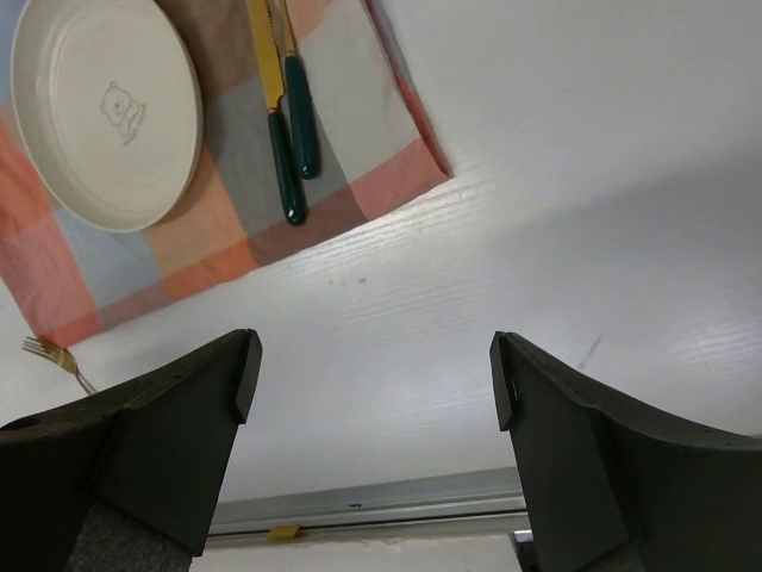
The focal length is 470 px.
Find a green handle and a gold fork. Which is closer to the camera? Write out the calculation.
Green handle: pixel (292, 196), depth: about 34.2 cm
Gold fork: pixel (36, 346), depth: about 51.4 cm
Comparison: 34.2 < 51.4
Closer: green handle
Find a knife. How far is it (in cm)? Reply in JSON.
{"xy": [260, 18], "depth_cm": 32.4}
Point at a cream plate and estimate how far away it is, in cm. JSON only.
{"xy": [107, 101], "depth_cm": 38.9}
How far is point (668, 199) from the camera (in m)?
0.267
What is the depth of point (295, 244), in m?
0.358
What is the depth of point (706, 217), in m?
0.262
